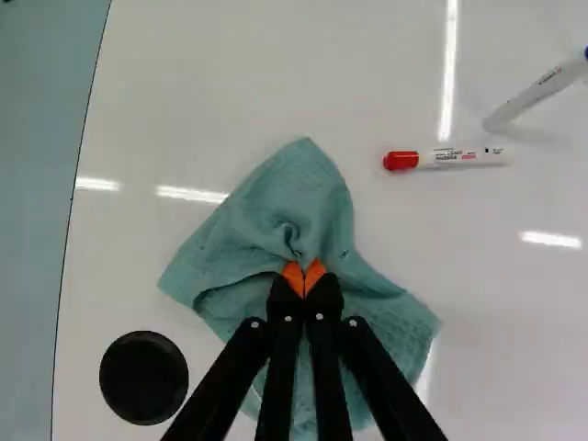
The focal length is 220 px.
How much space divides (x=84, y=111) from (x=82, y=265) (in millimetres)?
162

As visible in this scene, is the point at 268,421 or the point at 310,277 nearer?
the point at 268,421

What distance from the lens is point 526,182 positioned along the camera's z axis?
0.216 meters

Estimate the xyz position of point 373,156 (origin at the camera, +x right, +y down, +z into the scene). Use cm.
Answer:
(7.1, -7.2, 21.9)

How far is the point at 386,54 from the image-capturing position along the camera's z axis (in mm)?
225

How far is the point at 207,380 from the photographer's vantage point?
95mm

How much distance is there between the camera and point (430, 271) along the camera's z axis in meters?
0.212

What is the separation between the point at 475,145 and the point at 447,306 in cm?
16.2

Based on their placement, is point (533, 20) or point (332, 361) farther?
point (533, 20)

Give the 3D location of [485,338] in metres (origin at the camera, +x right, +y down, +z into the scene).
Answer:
(0.176, 0.106, 0.207)

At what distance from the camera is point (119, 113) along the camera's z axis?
0.225m

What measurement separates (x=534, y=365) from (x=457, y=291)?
0.105 m

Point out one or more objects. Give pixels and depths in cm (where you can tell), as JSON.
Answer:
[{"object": "red-capped marker", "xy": [446, 159], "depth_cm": 20.3}, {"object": "green towel", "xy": [296, 215]}, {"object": "bench", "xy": [248, 55], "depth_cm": 22.7}]

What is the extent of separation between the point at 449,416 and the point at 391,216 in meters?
0.199

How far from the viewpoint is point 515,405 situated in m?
0.202

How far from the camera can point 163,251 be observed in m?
0.218

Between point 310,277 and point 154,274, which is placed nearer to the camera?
point 310,277

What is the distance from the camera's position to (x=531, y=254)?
0.211m
